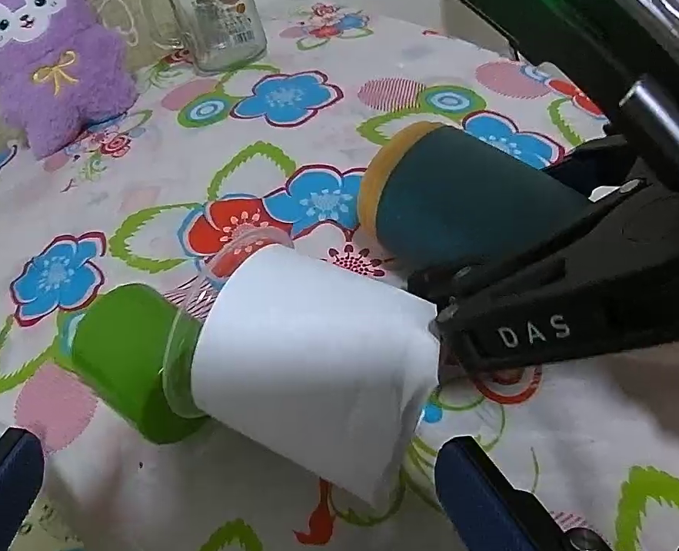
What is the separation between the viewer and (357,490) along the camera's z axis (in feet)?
0.45

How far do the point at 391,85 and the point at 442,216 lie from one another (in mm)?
206

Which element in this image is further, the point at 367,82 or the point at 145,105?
the point at 145,105

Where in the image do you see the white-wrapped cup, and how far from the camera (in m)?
(309, 376), 0.130 m

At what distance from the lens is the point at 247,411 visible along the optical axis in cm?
13.8

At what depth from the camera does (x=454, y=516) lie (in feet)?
0.34

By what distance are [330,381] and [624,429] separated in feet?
0.41

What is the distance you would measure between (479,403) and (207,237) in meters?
0.17

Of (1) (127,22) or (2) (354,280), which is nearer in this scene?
(2) (354,280)

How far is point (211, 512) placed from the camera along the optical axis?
0.522 ft

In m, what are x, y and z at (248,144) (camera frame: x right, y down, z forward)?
(-0.060, -0.091, 0.317)

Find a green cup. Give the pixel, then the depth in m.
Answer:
[128,357], 0.154 m

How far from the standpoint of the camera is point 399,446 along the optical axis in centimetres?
12.3

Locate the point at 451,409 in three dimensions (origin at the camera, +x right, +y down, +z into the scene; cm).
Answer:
(4.5, 5.1, 17.7)

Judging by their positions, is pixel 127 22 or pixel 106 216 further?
pixel 127 22

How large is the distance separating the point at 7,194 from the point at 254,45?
27.0 cm

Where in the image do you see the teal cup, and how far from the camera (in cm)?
(463, 215), 17.2 cm

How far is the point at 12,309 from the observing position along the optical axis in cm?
24.7

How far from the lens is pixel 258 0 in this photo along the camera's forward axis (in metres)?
0.52

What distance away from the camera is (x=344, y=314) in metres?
0.14
